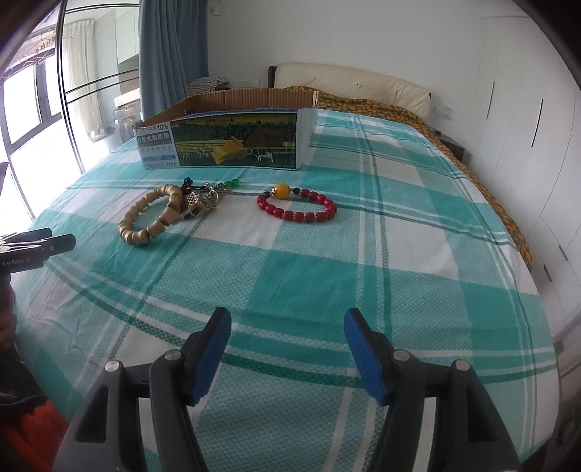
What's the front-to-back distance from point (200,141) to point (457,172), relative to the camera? 0.050 metres
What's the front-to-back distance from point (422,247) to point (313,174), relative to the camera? 0.092 metres
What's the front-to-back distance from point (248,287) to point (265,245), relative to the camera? 0.029 metres
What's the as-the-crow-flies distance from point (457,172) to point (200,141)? 0.453 metres
